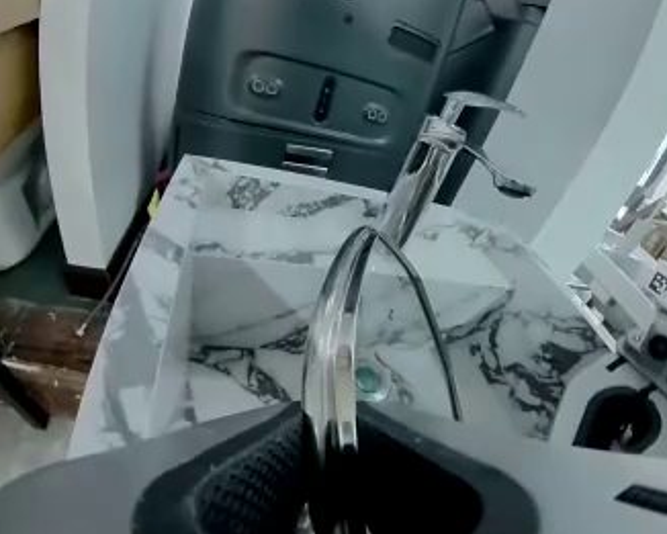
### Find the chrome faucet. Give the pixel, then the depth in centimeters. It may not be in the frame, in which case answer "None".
(438,154), 26.6cm

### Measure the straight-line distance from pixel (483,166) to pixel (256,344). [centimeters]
Best guess: 62.0cm.

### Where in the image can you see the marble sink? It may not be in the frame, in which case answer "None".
(267,297)

